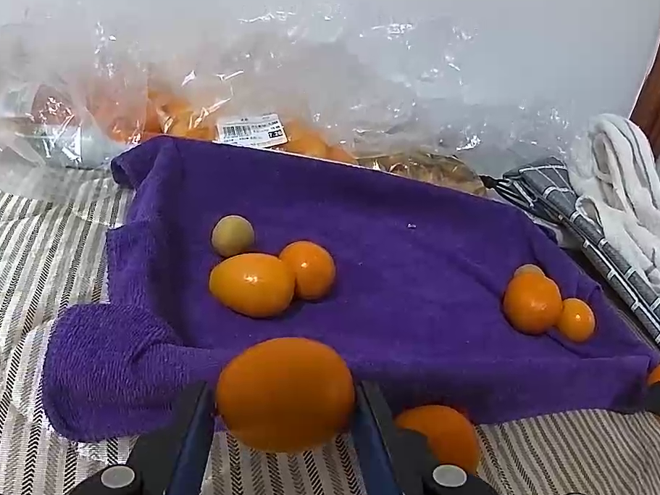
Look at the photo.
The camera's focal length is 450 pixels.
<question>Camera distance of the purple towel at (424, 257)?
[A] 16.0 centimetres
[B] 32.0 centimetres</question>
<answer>B</answer>
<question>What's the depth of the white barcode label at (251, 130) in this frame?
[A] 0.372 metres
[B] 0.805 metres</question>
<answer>A</answer>
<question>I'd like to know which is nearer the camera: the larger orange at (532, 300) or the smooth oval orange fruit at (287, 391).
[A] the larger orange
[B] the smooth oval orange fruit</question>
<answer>B</answer>
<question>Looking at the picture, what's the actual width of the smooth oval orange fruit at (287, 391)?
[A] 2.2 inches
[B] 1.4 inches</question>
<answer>B</answer>
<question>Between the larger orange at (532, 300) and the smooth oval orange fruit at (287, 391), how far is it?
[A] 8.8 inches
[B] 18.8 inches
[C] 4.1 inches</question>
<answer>A</answer>
